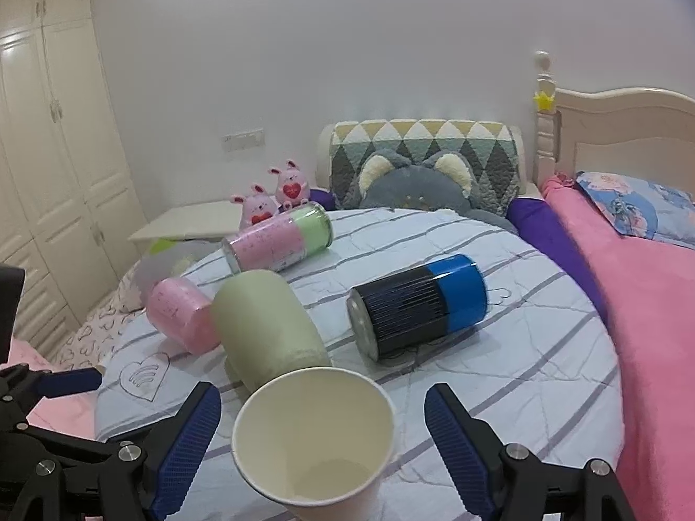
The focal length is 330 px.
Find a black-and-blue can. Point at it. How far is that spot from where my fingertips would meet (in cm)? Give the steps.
Where the fingertips would meet: at (323, 393), depth ≈ 12.9 cm
Black-and-blue can: at (395, 312), depth ≈ 24.0 cm
Forward = object depth − fingertip depth = 24.0 − 12.9 = 11.1 cm
Right of the fingertips ≈ 5.5 cm
Down from the fingertips ≈ -3.0 cm
Straight-line distance = √(forward² + right² + down²) = √(11.1² + 5.5² + (-3.0)²) = 12.7 cm
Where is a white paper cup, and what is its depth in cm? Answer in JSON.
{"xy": [314, 435], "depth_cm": 17.6}
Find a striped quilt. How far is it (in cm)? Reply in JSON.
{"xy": [535, 369], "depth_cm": 22.1}
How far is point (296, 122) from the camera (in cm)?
121.7
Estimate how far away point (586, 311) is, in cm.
25.7
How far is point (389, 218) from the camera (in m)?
0.493
